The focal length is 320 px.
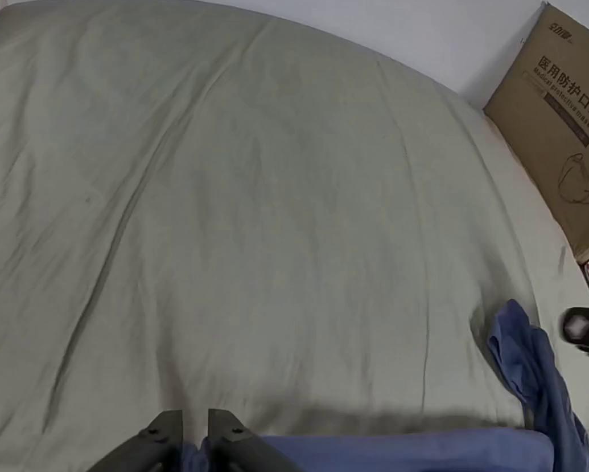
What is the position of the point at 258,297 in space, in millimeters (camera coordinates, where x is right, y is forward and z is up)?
(-24, 216, -41)

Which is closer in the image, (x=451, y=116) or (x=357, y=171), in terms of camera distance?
(x=357, y=171)

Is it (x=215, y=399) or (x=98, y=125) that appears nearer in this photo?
(x=215, y=399)

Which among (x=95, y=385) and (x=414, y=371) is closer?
(x=95, y=385)

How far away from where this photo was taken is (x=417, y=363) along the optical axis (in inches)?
9.40

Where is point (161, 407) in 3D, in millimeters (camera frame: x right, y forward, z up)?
(-68, 148, -94)

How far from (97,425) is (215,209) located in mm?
176

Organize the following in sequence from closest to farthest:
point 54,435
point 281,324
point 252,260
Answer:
point 54,435 < point 281,324 < point 252,260

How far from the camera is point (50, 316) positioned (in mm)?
149

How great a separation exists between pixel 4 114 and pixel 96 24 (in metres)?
0.328

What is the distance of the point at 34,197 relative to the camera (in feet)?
0.627

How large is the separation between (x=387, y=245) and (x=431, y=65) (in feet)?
2.869

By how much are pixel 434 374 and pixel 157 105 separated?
36.8cm

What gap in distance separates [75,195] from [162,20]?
49.8 centimetres

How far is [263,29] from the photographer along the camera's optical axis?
24.09 inches

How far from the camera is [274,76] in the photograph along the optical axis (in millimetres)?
450

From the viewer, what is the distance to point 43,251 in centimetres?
17.0

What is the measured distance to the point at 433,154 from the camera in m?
0.489

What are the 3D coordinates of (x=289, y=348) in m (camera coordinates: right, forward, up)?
(-0.001, 0.202, -0.072)

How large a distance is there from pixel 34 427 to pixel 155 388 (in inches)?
2.89

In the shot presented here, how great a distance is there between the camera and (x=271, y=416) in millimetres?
171

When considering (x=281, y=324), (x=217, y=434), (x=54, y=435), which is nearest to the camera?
(x=217, y=434)

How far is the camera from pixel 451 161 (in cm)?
50.8
